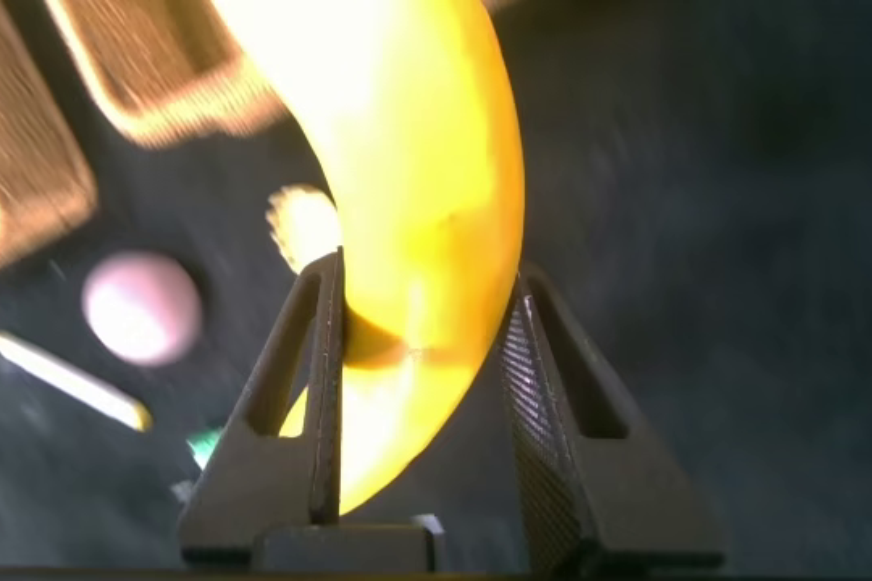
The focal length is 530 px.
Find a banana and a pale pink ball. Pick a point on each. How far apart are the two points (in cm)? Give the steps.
Banana: pixel (380, 66), depth ≈ 8.1 cm
Pale pink ball: pixel (141, 297), depth ≈ 31.2 cm
Difference in the image plane ≈ 14.7 cm
Depth difference = 31.2 − 8.1 = 23.1 cm
Total distance = √(difference in the image plane² + depth difference²) = √(14.7² + 23.1²) = 27.4 cm
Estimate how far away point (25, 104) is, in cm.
31.1
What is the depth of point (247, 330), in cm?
34.0
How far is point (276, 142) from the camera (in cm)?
28.4
